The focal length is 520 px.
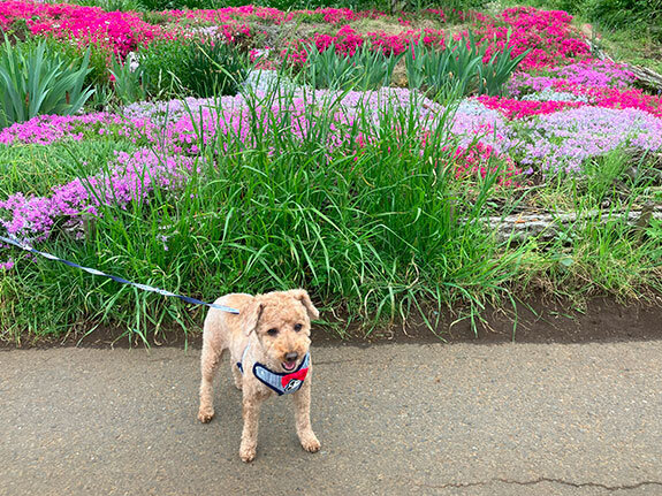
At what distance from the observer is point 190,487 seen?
2.33m

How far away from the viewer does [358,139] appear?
392 cm

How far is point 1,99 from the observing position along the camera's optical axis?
4.96m

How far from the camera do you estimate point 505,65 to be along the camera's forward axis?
6627 millimetres

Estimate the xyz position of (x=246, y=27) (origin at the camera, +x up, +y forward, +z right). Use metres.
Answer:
(3.89, 9.22, -1.48)

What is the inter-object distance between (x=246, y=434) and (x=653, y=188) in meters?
4.05

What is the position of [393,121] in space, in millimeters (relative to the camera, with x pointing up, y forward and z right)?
(932, 3844, 458)

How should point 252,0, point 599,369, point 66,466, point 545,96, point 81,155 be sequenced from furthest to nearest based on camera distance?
point 252,0 > point 545,96 > point 81,155 > point 599,369 > point 66,466

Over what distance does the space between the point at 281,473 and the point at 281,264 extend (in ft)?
4.80

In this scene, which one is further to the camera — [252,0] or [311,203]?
[252,0]

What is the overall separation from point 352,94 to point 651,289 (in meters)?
3.51

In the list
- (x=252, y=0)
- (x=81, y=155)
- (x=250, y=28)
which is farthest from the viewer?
(x=252, y=0)

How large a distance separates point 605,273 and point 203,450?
292cm

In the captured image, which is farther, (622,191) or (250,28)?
(250,28)

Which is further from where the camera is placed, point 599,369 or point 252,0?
point 252,0

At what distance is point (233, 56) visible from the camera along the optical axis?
665 centimetres

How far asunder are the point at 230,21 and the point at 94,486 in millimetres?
9039

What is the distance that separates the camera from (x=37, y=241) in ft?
11.8

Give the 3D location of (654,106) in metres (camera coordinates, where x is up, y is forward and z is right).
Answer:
(1.65, 6.04, 3.76)

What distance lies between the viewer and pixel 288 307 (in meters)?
2.08

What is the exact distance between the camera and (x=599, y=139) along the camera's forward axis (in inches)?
188

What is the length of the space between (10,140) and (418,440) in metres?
4.27

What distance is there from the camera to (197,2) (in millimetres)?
12262
